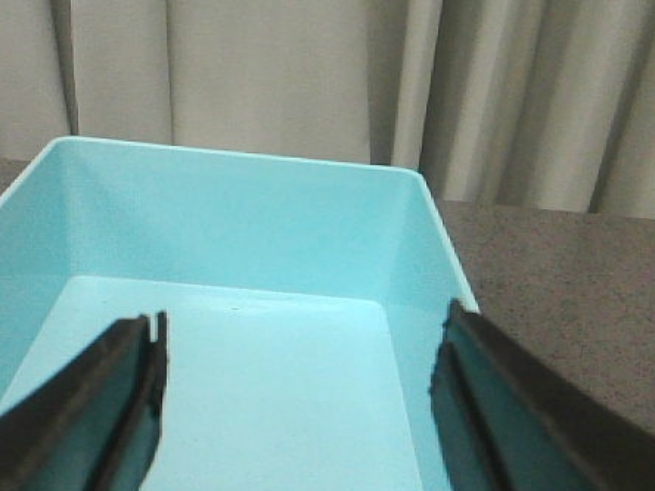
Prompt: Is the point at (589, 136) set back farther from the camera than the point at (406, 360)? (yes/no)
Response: yes

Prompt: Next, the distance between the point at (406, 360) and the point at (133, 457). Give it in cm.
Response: 34.0 centimeters

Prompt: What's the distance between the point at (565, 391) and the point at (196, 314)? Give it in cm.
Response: 40.3 centimeters

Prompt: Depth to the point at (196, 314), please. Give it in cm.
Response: 47.6 centimeters

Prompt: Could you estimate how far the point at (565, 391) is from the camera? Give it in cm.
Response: 9.1 centimeters

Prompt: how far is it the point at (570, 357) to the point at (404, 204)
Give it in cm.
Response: 14.9 centimeters

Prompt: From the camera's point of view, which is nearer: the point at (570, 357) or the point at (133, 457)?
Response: the point at (133, 457)

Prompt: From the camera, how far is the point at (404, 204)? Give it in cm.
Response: 47.8 centimeters

